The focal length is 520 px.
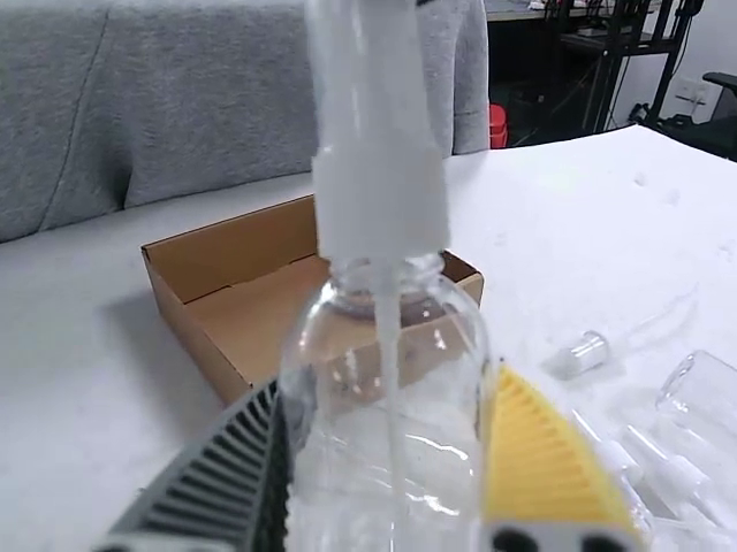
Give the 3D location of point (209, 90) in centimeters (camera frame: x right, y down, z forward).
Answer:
(-13.4, -15.4, 43.1)

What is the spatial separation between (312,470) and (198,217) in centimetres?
39.3

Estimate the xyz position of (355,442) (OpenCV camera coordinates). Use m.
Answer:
(-0.004, 0.044, 0.138)

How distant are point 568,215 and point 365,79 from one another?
0.423 m

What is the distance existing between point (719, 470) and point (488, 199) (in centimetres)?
32.2

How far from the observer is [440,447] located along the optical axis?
5.45 inches

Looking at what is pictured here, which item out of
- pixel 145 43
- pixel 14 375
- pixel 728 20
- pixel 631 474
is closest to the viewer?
pixel 631 474

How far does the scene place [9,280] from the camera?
1.327 feet

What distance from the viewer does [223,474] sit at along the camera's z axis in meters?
0.120

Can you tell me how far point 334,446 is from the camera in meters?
0.138

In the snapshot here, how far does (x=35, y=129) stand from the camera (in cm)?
39.8

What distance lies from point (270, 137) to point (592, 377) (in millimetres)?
334

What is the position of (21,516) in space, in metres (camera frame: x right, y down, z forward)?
(-0.163, 0.112, 0.240)

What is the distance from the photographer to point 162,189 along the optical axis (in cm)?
45.9

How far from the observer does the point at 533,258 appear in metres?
0.431

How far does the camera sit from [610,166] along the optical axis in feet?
1.961

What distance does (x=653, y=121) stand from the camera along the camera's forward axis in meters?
1.784

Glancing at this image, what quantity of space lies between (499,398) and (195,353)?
8.75 inches

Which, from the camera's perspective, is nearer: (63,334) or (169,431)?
(169,431)

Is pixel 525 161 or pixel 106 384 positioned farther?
pixel 525 161

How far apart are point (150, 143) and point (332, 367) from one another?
371 millimetres

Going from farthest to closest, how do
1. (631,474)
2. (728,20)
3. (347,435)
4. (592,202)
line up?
(728,20), (592,202), (631,474), (347,435)

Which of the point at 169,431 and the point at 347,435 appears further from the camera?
the point at 169,431
